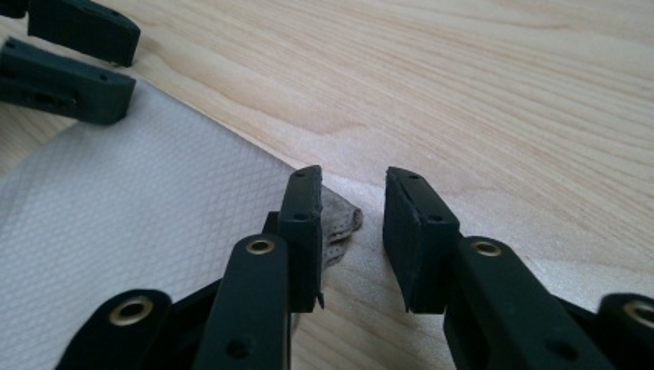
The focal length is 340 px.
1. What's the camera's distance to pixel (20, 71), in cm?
Pixel (20, 71) sits about 11.6 cm away.
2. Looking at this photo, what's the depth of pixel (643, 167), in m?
I'd say 0.115 m.
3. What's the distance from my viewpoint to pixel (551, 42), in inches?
Around 5.8 in.
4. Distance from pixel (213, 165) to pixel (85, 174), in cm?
Straight line: 5.4 cm.
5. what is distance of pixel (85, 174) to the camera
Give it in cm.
Roughly 13.4 cm.
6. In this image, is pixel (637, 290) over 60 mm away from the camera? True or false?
True
